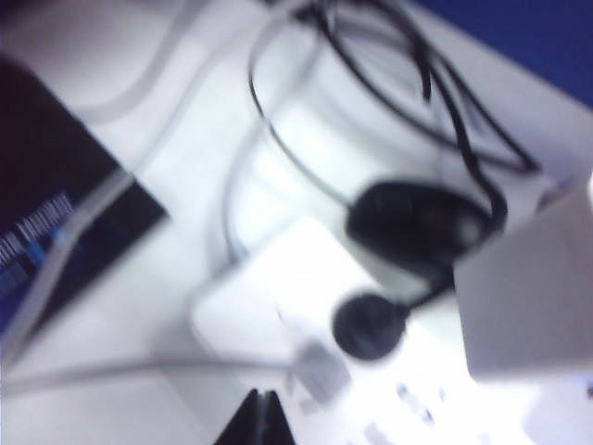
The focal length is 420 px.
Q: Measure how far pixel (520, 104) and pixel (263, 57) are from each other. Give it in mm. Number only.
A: 281
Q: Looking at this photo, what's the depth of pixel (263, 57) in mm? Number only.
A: 332
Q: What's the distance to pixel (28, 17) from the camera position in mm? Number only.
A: 310
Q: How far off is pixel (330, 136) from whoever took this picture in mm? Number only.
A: 310
